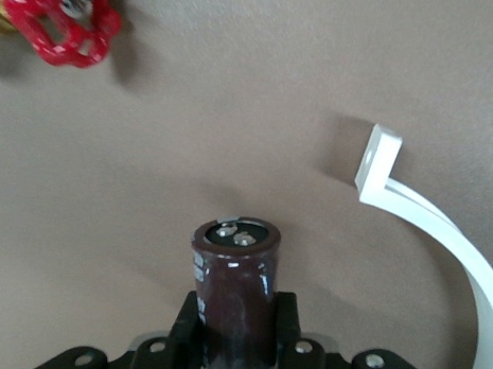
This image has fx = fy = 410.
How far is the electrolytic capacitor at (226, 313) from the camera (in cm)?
13.8
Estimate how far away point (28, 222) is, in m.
0.19
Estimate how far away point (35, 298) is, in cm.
20.1
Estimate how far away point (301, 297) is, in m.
0.18
